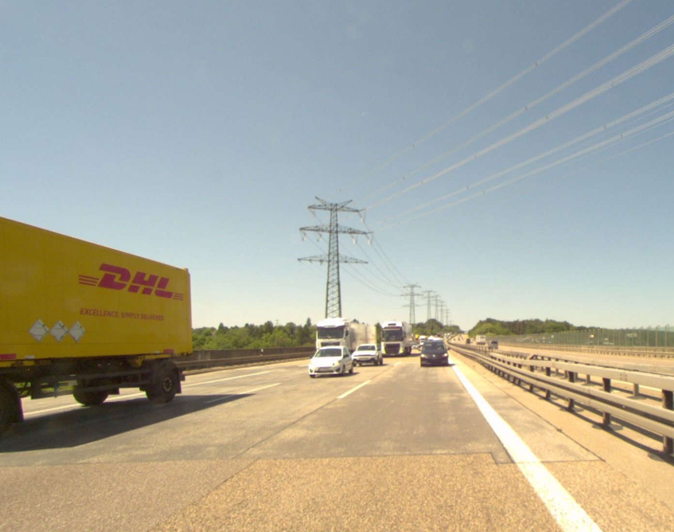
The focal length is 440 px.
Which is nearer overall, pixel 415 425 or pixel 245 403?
pixel 415 425

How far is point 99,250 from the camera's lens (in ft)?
38.4

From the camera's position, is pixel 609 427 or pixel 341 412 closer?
pixel 609 427

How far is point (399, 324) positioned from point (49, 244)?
39.6m

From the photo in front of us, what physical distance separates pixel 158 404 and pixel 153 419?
2114mm

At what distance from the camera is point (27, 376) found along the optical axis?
1023 cm

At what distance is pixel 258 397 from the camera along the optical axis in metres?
14.9

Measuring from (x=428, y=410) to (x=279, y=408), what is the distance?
406cm

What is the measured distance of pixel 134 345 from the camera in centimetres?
1245

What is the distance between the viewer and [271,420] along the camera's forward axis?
9.99 meters

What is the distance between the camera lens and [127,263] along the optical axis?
1269cm

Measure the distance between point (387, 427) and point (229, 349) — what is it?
29.9 metres

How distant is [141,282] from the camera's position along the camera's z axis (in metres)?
13.1

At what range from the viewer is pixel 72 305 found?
10810mm

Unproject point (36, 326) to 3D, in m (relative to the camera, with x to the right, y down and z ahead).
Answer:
(-5.59, 1.30, 9.91)

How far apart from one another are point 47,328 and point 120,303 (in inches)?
84.5

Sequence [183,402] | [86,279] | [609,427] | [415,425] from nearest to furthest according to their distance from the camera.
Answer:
[609,427], [415,425], [86,279], [183,402]

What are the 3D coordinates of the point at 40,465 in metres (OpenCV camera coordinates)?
(-4.33, 3.05, 7.32)

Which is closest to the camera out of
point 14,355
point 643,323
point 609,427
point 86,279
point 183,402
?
point 609,427

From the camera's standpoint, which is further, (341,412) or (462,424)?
(341,412)

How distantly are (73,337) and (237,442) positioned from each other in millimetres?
4899

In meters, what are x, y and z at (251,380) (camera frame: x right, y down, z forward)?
(-3.94, 5.65, 22.37)

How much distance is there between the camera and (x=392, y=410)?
1038 centimetres
